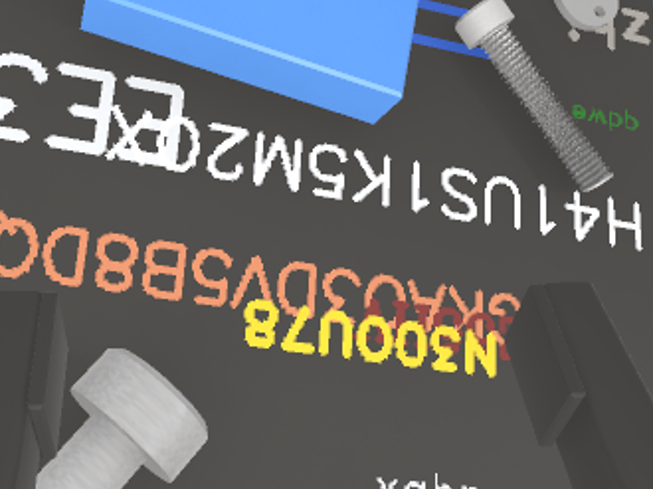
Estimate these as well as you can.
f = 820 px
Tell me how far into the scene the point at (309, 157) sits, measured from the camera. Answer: 0.229 m
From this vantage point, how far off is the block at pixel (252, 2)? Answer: 0.211 m
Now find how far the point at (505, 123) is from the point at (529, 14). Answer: 0.040 m
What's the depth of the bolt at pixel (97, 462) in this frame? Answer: 0.167 m
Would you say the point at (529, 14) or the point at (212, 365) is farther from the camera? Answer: The point at (529, 14)
